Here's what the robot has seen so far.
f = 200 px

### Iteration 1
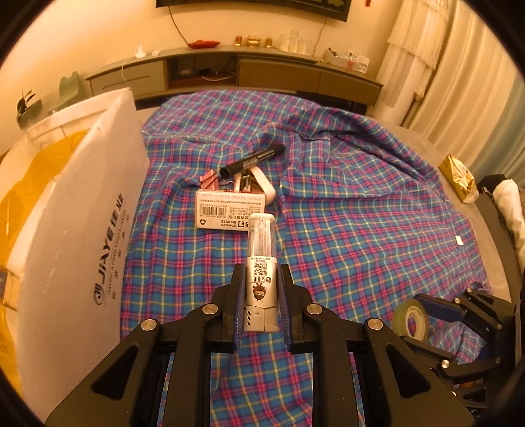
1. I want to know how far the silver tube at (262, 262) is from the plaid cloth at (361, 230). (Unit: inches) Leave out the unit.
6.4
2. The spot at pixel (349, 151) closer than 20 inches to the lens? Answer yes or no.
yes
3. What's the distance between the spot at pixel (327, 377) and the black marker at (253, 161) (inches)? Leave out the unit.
8.5
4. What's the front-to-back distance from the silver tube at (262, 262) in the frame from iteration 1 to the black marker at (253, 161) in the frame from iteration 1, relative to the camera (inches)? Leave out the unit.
4.3

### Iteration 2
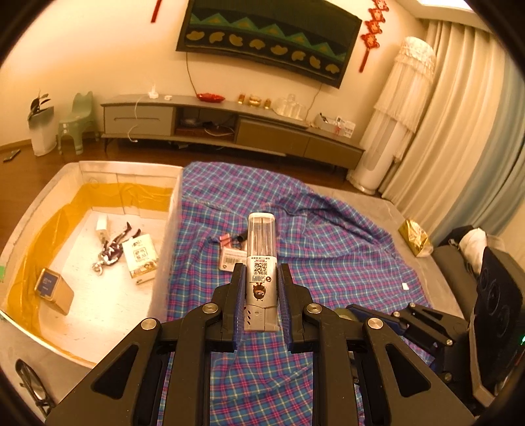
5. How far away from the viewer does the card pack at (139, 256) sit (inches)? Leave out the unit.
10.6
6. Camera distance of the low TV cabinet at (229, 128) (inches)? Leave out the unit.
62.2
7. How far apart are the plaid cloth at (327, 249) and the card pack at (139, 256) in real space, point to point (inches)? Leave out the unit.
14.7

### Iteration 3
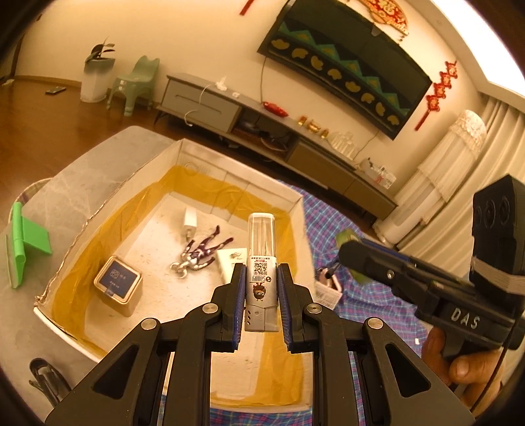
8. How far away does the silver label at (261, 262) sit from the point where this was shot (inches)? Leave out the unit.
4.7
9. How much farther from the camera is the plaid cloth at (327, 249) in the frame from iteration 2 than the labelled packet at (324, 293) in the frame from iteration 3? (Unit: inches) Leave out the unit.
3.9
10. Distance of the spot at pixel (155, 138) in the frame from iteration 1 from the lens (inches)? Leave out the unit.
10.2
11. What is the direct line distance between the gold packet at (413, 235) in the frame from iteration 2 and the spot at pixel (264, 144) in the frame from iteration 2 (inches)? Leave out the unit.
48.7
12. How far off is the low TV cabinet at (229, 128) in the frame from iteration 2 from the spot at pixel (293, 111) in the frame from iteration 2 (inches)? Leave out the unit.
21.9
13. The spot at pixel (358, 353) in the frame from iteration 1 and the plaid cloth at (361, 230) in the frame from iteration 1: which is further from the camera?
plaid cloth at (361, 230) in the frame from iteration 1
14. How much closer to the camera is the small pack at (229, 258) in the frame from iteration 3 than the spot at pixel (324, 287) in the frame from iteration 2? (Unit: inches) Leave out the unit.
1.9
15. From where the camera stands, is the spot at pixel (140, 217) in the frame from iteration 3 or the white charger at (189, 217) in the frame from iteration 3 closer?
spot at pixel (140, 217) in the frame from iteration 3
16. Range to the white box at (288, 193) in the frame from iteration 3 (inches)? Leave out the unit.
13.0
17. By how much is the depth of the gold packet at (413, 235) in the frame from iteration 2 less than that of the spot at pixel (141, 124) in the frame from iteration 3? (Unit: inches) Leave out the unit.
31.6
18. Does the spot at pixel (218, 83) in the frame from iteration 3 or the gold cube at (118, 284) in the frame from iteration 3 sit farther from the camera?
spot at pixel (218, 83) in the frame from iteration 3
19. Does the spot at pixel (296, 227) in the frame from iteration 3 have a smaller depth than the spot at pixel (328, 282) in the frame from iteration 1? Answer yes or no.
no
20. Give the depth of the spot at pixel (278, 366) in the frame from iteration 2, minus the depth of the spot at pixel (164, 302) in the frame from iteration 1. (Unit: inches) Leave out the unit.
2.7
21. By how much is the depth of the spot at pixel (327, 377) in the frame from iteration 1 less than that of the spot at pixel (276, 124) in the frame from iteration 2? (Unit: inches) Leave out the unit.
53.8
